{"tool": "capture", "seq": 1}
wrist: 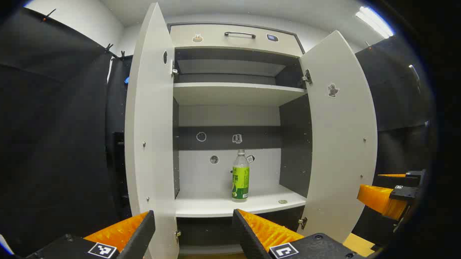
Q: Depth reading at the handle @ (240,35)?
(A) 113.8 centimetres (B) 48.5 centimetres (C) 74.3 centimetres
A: B
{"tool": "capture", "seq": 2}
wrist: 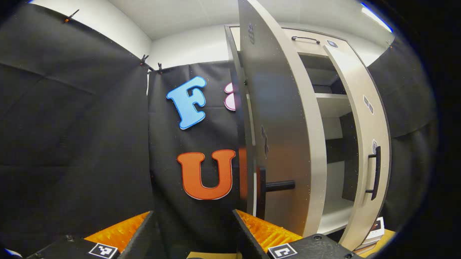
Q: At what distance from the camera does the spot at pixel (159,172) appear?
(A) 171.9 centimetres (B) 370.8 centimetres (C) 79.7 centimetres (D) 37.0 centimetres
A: C
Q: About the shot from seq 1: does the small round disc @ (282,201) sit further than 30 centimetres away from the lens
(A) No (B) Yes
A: B
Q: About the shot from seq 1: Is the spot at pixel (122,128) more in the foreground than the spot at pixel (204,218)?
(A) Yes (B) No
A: B
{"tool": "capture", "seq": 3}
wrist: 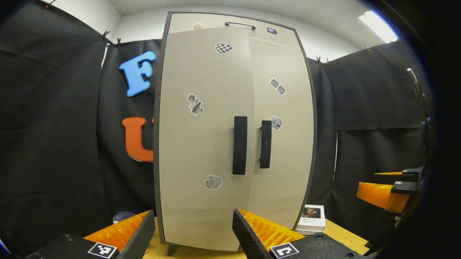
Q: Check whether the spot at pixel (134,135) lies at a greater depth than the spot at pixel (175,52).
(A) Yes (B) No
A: A
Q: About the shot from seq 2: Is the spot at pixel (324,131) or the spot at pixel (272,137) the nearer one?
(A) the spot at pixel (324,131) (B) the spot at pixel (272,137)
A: B
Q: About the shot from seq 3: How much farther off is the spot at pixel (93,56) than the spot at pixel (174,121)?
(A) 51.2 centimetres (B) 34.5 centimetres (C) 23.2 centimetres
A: C
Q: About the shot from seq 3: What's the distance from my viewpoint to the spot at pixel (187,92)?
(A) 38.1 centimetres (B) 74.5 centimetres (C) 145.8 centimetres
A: A
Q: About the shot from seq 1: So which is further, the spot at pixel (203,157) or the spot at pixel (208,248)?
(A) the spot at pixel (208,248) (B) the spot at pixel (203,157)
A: B
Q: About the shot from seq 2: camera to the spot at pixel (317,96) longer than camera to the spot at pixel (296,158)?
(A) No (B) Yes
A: B
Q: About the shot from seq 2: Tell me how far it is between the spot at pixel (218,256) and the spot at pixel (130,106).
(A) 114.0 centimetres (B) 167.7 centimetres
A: A
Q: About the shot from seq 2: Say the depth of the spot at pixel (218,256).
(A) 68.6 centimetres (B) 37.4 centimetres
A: A
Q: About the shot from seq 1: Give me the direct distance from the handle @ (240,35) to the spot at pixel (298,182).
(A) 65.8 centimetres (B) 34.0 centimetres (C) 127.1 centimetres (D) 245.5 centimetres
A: A
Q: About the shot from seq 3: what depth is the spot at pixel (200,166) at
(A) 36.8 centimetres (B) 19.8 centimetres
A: A
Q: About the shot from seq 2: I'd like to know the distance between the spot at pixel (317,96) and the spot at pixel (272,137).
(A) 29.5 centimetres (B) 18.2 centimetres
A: A
